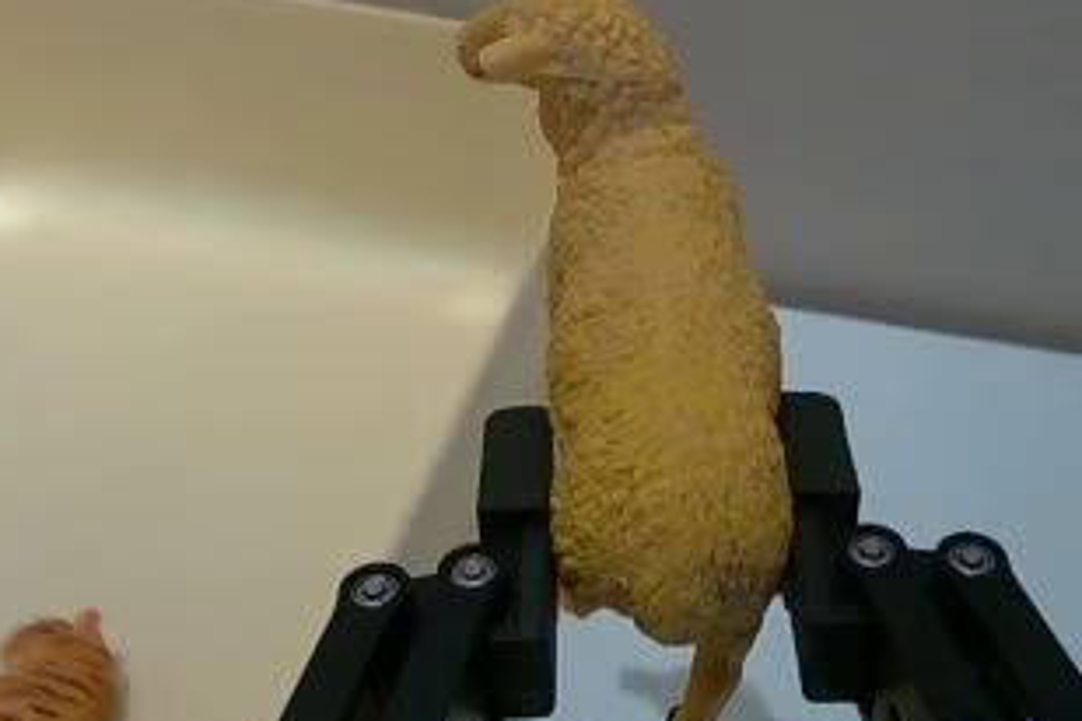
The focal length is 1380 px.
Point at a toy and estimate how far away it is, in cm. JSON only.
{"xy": [670, 505], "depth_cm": 15.1}
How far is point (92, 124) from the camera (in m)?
0.42
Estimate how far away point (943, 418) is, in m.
0.37
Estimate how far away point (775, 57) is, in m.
0.36
